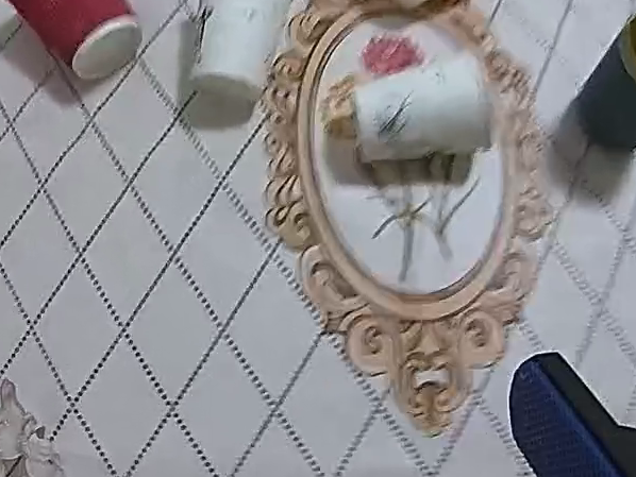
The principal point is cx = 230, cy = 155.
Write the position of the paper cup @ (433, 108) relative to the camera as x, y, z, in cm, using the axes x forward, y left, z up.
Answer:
(41.3, -12.7, 3.7)
